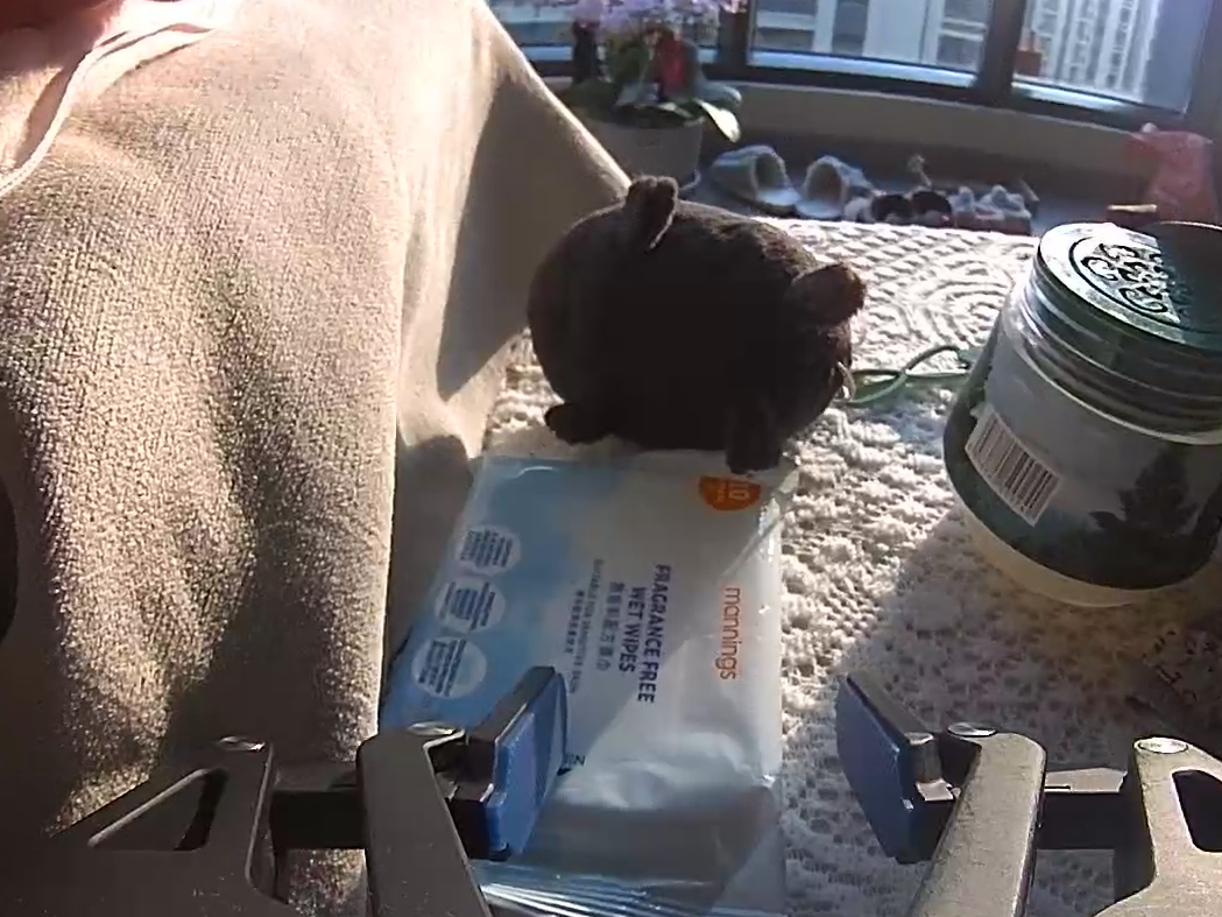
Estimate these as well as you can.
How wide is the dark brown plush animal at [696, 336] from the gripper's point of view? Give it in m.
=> 0.090
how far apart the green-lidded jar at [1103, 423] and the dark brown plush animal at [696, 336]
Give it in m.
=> 0.101
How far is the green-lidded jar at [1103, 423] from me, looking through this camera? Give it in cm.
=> 18.0
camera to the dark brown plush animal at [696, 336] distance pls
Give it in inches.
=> 8.5
